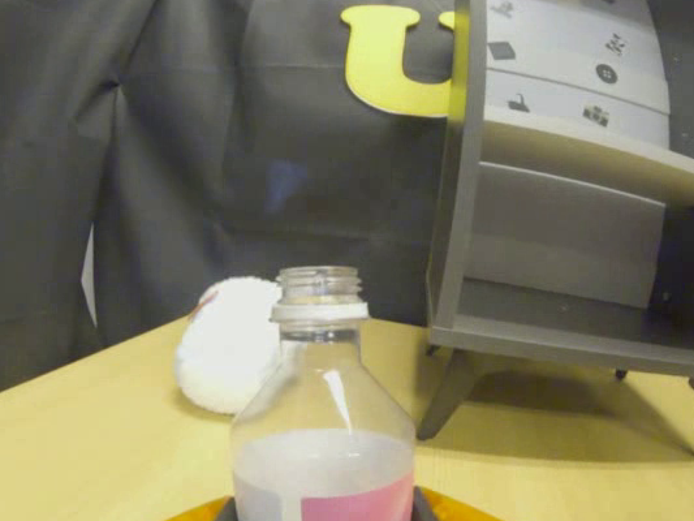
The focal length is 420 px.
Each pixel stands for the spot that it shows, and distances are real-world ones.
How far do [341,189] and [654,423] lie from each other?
743mm

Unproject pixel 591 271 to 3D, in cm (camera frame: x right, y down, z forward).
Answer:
(39.1, 1.1, 58.4)

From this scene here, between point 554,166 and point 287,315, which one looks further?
point 554,166

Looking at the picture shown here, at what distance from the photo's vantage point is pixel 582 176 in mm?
512

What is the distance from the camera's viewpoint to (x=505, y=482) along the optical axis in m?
0.306

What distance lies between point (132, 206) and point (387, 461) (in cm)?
100.3

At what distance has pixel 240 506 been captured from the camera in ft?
0.337

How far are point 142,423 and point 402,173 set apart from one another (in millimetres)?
690

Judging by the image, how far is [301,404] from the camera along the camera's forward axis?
109mm

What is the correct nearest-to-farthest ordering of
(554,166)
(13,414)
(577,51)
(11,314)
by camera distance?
(13,414)
(554,166)
(577,51)
(11,314)

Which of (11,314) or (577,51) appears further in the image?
(11,314)

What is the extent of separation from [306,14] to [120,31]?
18.62 inches

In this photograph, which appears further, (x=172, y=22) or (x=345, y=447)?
(x=172, y=22)

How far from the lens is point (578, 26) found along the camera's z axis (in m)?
0.557

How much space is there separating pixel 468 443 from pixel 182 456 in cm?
27.8

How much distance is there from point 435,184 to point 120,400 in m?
0.697

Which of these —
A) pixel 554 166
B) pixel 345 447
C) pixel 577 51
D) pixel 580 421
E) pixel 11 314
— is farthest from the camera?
pixel 11 314

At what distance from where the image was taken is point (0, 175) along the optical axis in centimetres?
60.6

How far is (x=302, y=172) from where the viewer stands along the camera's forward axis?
0.870 m

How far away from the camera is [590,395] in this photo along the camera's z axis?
0.499 meters

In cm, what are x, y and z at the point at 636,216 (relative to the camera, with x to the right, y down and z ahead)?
(46.0, -9.1, 54.6)

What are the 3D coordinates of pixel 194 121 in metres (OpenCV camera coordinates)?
(-0.345, -0.373, 0.874)

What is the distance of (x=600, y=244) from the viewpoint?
1.877 feet
